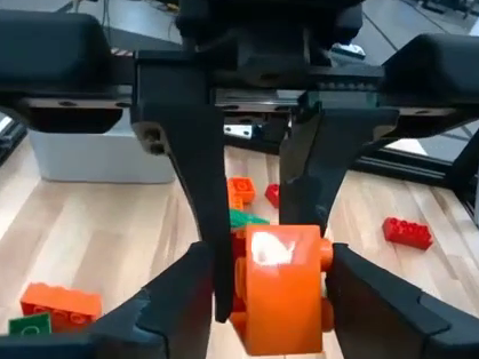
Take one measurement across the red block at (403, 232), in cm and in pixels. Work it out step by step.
Physical size: about 7.1 cm
Edges: (382, 227), (431, 239)
Apparent size = sqrt((431 - 382)^2 + (239 - 227)^2) = 50 px
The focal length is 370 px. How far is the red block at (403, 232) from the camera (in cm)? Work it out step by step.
Distance from the camera = focal length * physical size / apparent size = 370 * 7.1 / 50 = 52.5 cm
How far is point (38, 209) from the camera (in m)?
0.43
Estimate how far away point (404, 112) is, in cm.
14.7
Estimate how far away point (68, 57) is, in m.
0.11
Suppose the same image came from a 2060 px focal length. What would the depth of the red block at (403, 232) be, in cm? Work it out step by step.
Distance from the camera = focal length * physical size / apparent size = 2060 * 7.1 / 50 = 292.5 cm
